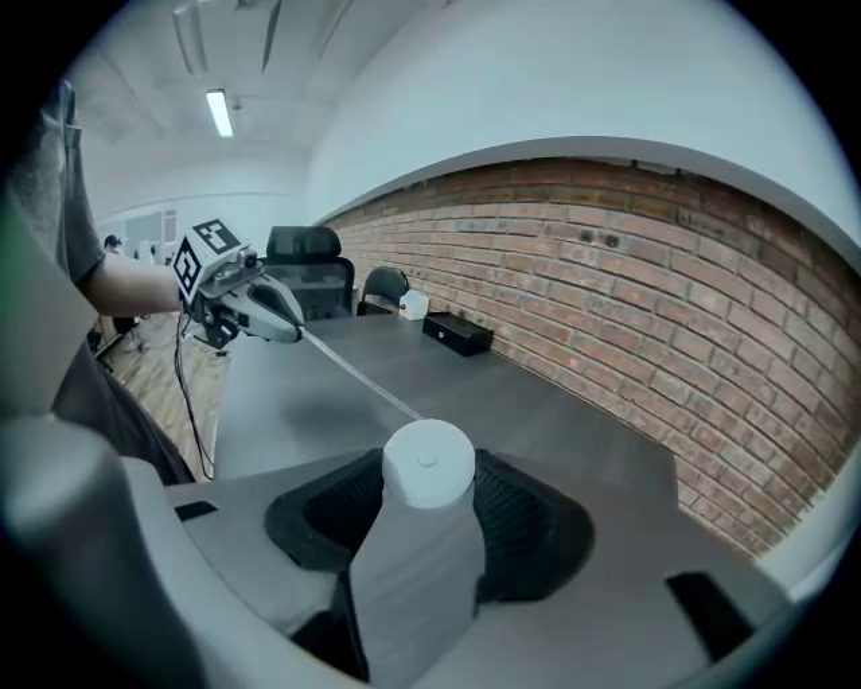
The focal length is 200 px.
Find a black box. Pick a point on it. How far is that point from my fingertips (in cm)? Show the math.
Where the fingertips would meet: at (419, 446), depth ≈ 10.7 cm
Black box: at (462, 335), depth ≈ 66.7 cm
Forward = object depth - fingertip depth = 66.7 - 10.7 = 56.0 cm
Right of the fingertips ≈ 10.8 cm
Down from the fingertips ≈ -10.1 cm
Straight-line distance = sqrt(forward^2 + right^2 + down^2) = sqrt(56.0^2 + 10.8^2 + (-10.1)^2) = 57.9 cm
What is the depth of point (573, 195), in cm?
43.6
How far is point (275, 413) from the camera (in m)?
0.331
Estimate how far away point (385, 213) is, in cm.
116.8
